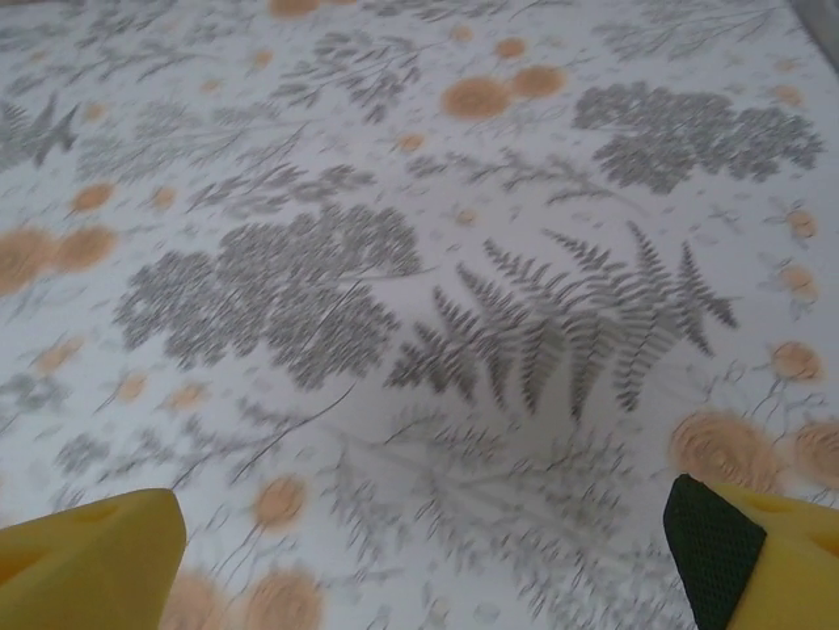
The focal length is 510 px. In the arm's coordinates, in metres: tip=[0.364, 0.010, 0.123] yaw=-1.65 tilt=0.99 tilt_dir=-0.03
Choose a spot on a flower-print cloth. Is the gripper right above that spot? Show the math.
Flower-print cloth: pixel (409, 282)
Going straight down, the gripper lands at: (453, 568)
Offset right in the picture ≈ -0.016 m
Offset up in the picture ≈ 0.125 m
Picture right, in the arm's axes = (cos(yaw), sin(yaw)) = (cos(-1.65), sin(-1.65)) = (-0.079, -0.997)
Picture up, in the arm's axes = (-sin(yaw), cos(yaw)) = (0.997, -0.079)
Move = offset right * picture right + offset up * picture up = -0.016 * (-0.079, -0.997) + 0.125 * (0.997, -0.079) = (0.126, 0.006) m
Goal = tip + move = (0.364, 0.010) + (0.126, 0.006) = (0.490, 0.016) m
Distance to move = sqrt(0.126^2 + 0.006^2) = 0.126 m
Lined up (within 0.02 m)? 0.126 >= 0.02, so no
